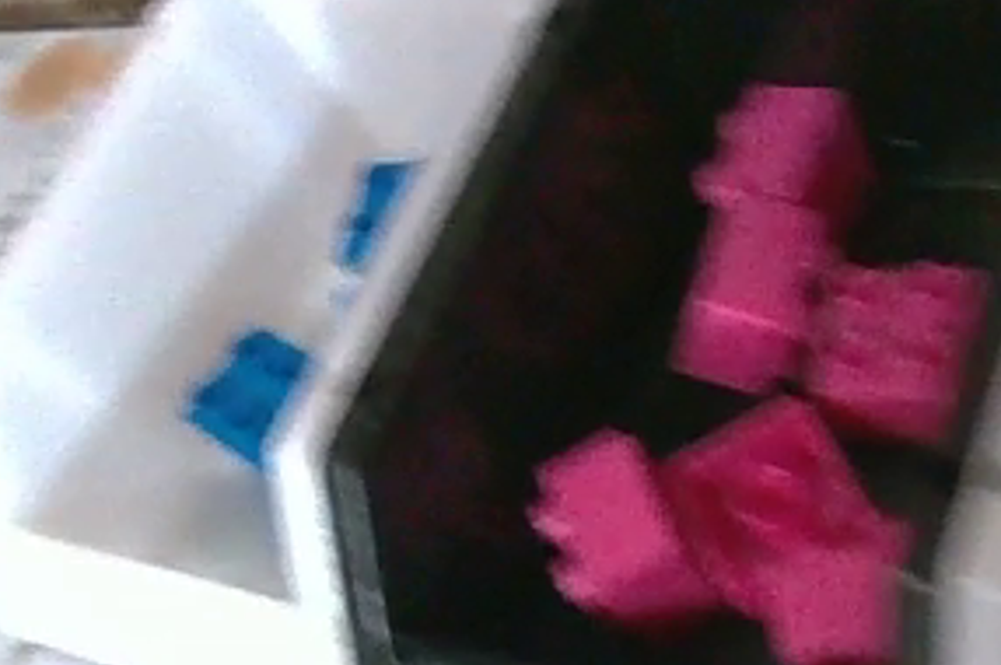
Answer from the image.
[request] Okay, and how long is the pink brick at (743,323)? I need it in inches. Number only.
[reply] 1.6
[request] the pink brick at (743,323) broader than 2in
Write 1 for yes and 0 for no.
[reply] 0
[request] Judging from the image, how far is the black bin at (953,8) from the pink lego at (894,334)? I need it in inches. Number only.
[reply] 2.6
